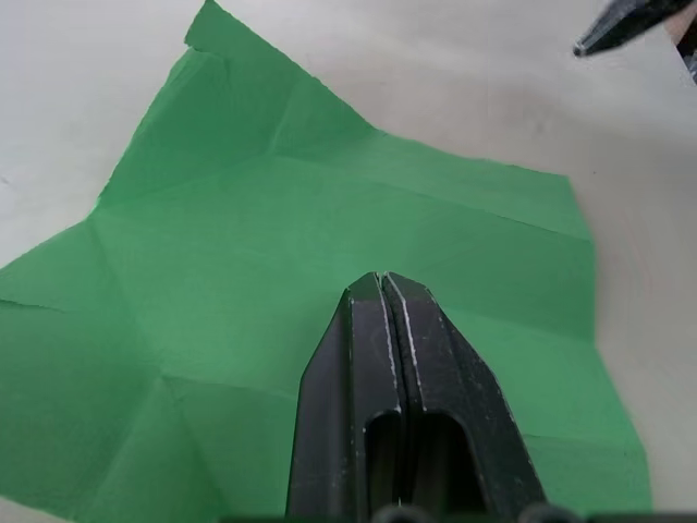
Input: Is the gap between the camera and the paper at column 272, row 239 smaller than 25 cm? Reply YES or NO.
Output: YES
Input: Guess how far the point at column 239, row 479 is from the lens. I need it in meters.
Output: 0.079 m
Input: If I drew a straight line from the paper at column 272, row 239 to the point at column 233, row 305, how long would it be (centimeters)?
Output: 2.2 cm
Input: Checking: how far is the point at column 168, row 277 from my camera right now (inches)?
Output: 4.0 in
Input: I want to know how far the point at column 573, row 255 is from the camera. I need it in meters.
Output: 0.131 m
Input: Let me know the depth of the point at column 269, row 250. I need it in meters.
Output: 0.113 m
